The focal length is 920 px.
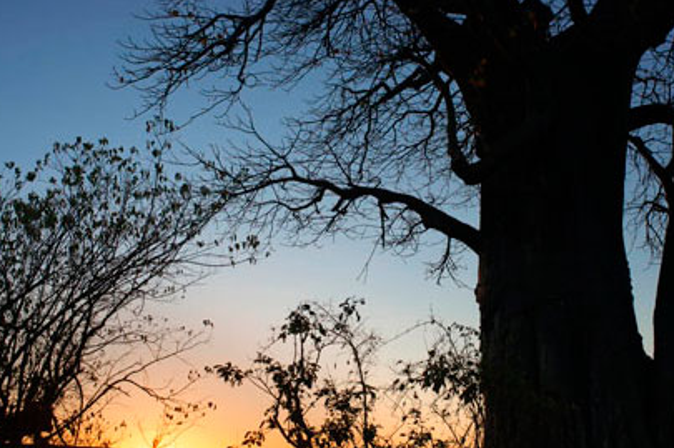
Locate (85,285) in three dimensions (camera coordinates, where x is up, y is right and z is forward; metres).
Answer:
(-0.47, -1.93, 7.18)

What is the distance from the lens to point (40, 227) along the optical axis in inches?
287

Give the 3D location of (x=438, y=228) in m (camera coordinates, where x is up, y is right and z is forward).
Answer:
(-0.05, 1.06, 9.56)

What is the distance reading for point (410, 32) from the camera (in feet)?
32.1

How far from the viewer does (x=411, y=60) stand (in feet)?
32.6

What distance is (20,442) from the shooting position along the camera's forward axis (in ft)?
22.5

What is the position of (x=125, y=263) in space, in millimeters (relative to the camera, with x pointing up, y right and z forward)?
(-321, -1694, 7473)

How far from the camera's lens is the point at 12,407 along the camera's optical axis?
681 cm

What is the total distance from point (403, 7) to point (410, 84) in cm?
182

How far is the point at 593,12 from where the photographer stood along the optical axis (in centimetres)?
918

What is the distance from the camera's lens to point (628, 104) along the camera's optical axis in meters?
9.38

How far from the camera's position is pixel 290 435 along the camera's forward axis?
8.58 metres

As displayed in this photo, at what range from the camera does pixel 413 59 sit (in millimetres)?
9778
